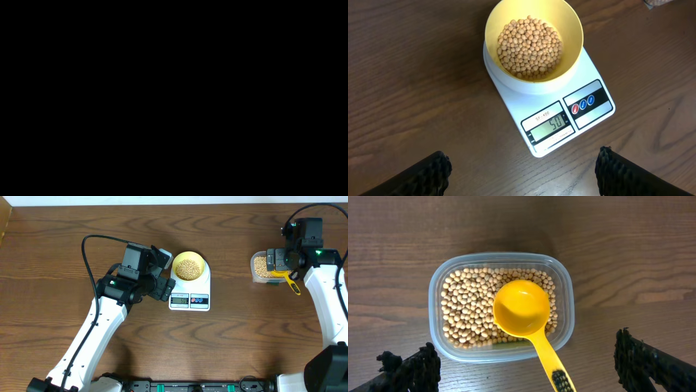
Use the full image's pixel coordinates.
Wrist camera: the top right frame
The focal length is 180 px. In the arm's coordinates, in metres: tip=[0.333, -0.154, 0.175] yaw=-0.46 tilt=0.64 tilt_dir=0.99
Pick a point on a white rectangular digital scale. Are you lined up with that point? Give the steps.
White rectangular digital scale: pixel (527, 111)
Spot straight below the gripper: (512, 142)
Error right in the image ≈ 0.021 m
Error up in the image ≈ 0.045 m
Image right, in the arm's axes = (cos(yaw), sin(yaw)) = (cos(-0.46), sin(-0.46)) = (0.896, -0.444)
Image up, in the arm's axes = (-sin(yaw), cos(yaw)) = (0.444, 0.896)
Move = error right × image right + error up × image up = 0.021 × (0.896, -0.444) + 0.045 × (0.444, 0.896) = (0.039, 0.031) m
Goal = tip + move = (0.333, -0.154) + (0.039, 0.031) = (0.372, -0.123) m
Length of the move = √(0.039² + 0.031²) = 0.050 m
Lined up (within 0.02 m)? 0.050 ≥ 0.02, so no
